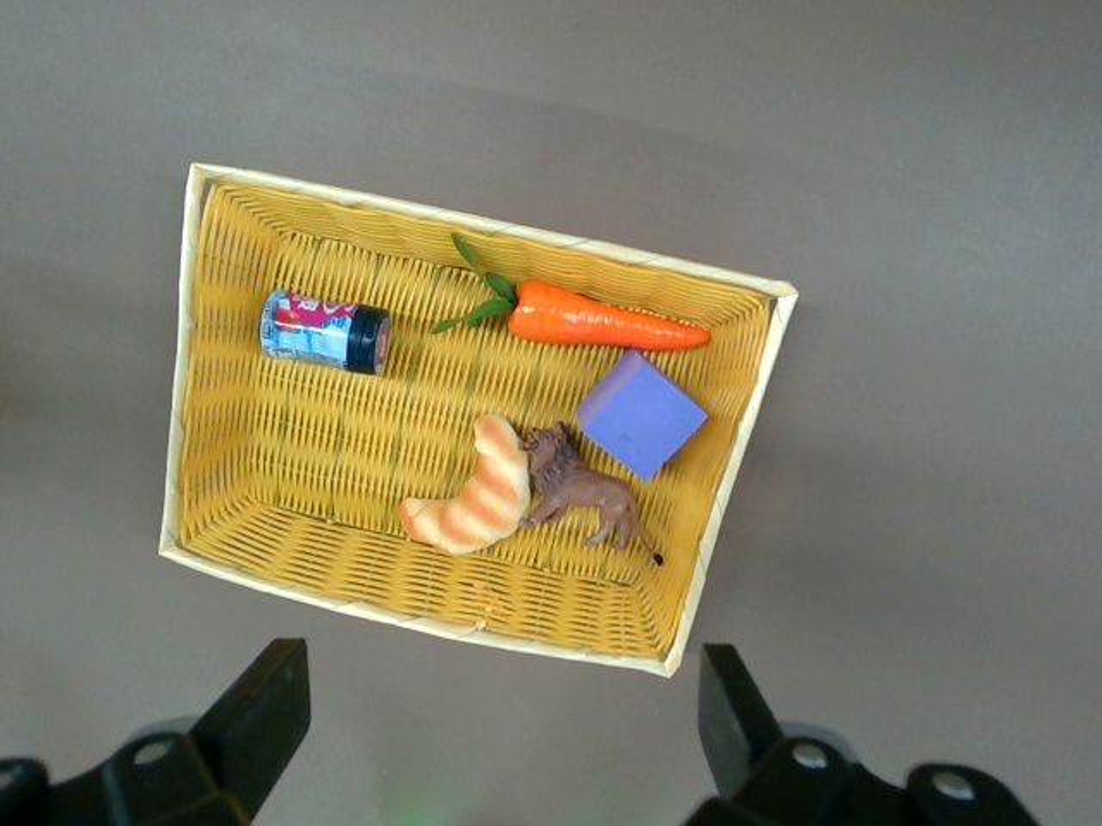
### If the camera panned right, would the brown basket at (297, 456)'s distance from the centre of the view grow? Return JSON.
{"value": "yes"}

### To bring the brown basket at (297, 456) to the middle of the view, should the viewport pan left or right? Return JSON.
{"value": "left"}

